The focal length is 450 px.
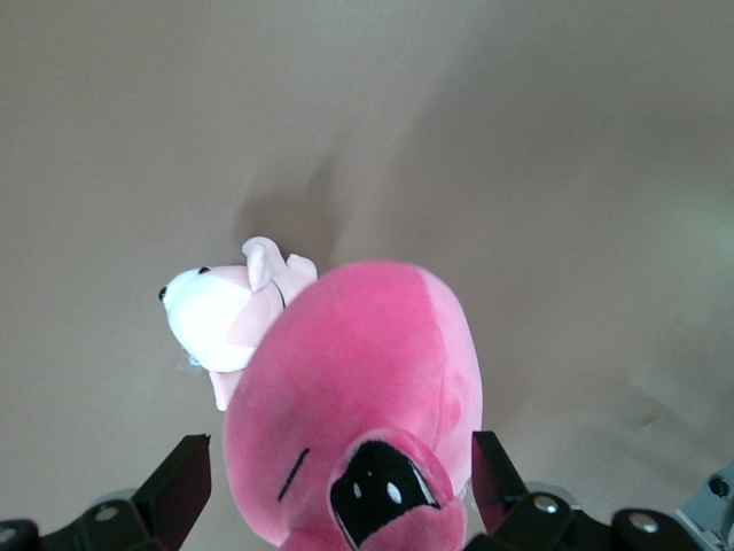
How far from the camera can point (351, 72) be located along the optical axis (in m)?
0.48

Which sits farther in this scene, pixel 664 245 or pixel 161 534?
pixel 664 245

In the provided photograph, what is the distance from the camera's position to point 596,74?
490 millimetres

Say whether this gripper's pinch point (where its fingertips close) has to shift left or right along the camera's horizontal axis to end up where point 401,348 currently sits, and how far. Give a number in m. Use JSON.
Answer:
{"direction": "right", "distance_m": 0.024}

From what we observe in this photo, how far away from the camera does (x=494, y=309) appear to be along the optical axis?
1.926 ft

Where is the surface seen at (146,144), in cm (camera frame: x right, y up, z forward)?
(-25.4, 15.1, 50.0)

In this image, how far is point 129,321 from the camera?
0.57m

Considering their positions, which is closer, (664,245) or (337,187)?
(337,187)

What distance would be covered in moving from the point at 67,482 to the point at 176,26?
0.66 metres

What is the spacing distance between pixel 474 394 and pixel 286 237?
1.277 ft

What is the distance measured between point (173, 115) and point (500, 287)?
44.2 centimetres

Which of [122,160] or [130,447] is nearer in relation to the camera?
[122,160]

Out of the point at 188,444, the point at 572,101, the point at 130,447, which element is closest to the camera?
the point at 188,444

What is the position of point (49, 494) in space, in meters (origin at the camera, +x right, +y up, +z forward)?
(-0.487, -0.330, 0.670)

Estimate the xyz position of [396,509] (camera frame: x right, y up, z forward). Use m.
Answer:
(0.009, -0.075, 0.144)

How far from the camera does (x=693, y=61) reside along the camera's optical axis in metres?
0.49

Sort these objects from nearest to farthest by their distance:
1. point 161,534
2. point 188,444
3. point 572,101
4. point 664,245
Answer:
point 161,534
point 188,444
point 572,101
point 664,245

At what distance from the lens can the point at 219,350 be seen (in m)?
0.40

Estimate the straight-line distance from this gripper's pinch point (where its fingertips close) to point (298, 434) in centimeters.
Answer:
1.9

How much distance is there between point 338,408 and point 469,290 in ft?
1.41

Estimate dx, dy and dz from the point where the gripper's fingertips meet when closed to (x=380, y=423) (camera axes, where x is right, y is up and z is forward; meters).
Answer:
(0.015, 0.005, 0.003)

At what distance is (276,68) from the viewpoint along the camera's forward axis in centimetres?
47.8

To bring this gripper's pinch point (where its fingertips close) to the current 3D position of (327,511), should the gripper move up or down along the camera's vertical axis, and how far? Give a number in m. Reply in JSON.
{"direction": "down", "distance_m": 0.023}

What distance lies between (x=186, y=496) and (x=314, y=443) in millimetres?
51

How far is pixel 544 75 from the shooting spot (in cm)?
48.9

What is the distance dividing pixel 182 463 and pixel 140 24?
0.49m

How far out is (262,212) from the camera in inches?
20.94
